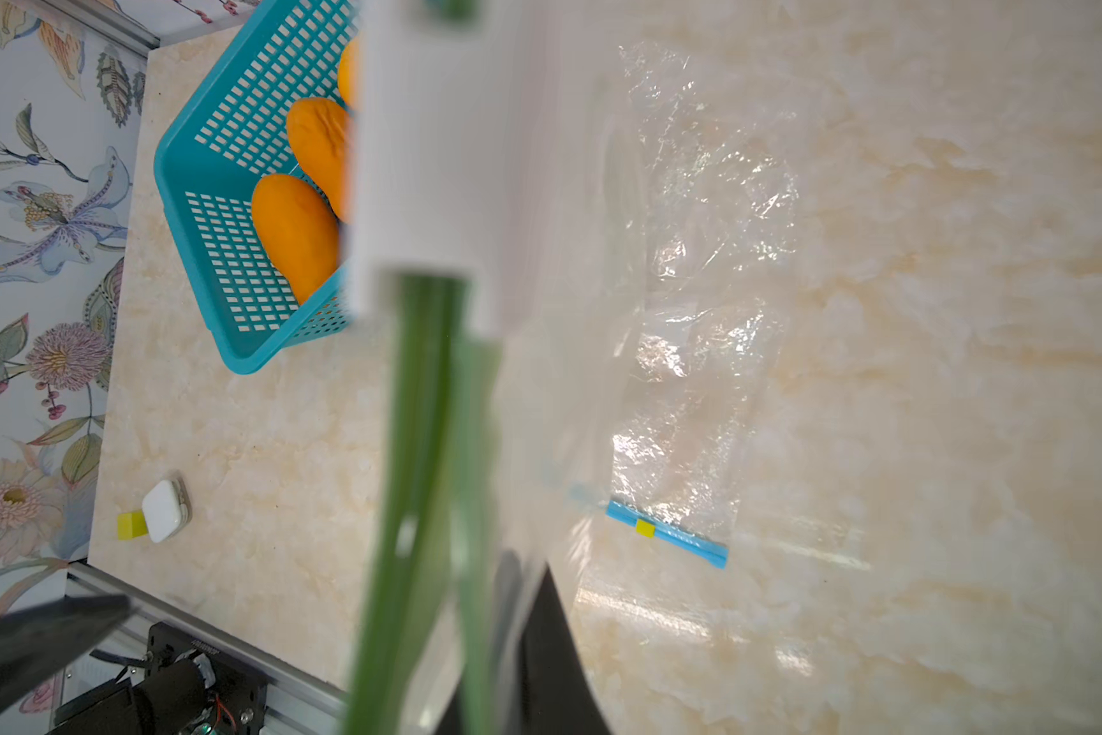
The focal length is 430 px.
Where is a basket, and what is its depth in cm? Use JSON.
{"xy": [221, 148], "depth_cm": 44.9}
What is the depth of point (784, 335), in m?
0.31
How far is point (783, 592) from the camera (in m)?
0.30
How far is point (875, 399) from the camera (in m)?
0.29
